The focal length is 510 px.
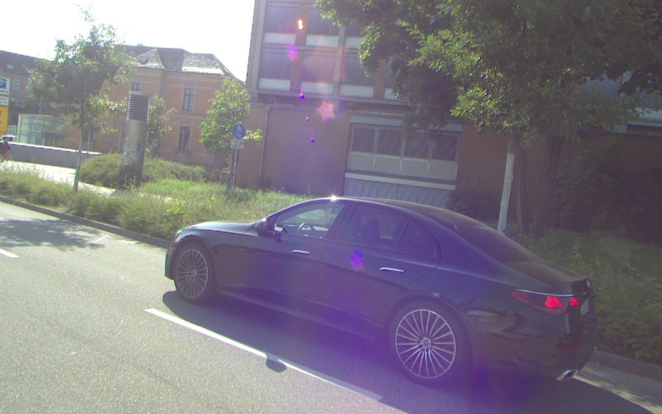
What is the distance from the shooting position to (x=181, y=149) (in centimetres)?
6184

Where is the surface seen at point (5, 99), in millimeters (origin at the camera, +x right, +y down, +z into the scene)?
(-11425, -3628, 17758)

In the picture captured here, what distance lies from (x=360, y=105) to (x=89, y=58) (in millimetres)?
28394

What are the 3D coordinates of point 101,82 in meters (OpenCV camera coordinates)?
(-5.99, -3.13, 13.25)

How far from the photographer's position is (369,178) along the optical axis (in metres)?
27.4

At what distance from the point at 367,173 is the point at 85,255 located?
66.9 ft

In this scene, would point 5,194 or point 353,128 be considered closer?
point 5,194

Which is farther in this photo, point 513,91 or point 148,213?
point 148,213

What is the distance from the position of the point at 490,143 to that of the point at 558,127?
20131 mm

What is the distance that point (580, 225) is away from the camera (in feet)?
74.2

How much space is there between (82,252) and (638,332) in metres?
7.95

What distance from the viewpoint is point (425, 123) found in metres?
18.7

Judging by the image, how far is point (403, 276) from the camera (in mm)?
4544

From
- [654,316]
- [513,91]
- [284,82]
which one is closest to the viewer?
[654,316]

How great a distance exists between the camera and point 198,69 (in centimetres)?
5622

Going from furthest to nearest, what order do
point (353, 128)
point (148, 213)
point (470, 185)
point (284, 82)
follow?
point (284, 82)
point (353, 128)
point (470, 185)
point (148, 213)

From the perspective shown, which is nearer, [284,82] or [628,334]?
[628,334]

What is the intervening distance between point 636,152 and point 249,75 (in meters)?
28.4

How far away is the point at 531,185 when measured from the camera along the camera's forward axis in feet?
82.3

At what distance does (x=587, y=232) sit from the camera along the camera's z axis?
73.9ft

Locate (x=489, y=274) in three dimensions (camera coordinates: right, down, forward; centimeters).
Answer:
(125, 51, 412)

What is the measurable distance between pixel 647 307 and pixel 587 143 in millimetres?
2188

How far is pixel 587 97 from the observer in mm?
6678
